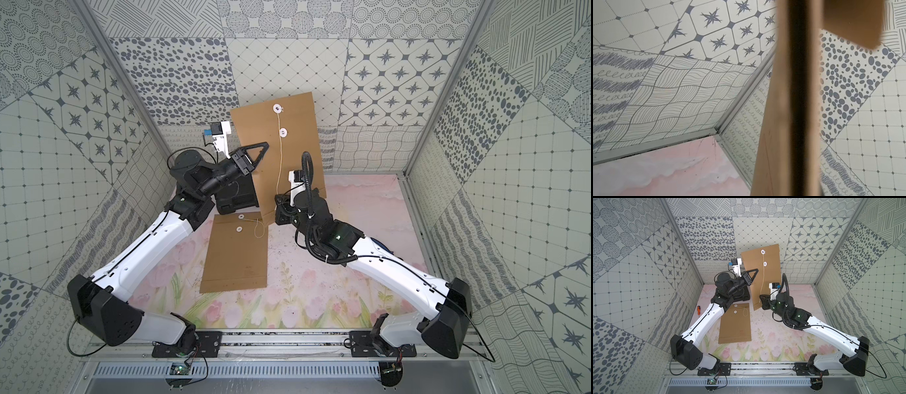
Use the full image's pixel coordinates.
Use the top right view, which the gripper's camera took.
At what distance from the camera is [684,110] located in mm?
757

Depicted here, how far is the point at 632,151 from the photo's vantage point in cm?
70.1

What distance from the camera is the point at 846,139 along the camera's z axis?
704 mm

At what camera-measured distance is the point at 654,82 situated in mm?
600

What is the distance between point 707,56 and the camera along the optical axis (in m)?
0.65

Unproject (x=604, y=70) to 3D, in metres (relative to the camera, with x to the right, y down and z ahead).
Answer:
(-0.259, -0.055, 0.503)

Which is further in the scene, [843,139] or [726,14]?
[843,139]

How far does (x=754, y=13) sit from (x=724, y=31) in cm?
9.6

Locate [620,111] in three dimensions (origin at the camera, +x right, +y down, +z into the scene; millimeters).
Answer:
(-272, 20, 607)

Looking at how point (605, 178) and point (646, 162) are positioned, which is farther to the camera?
point (646, 162)

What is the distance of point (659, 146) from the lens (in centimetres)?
75.7

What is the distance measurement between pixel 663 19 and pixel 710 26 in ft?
0.37

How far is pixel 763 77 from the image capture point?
87.6 centimetres

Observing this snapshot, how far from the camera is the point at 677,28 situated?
52.5 centimetres

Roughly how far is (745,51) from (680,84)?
0.662 feet

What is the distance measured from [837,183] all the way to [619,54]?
64.8 centimetres

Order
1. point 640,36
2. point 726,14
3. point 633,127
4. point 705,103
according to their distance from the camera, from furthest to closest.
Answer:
point 705,103 → point 633,127 → point 726,14 → point 640,36

